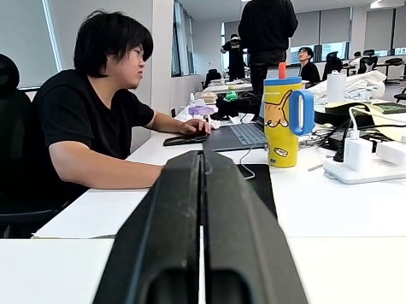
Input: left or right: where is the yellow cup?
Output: Right
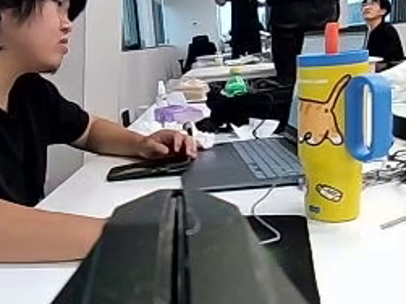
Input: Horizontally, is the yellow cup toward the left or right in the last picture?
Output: Right
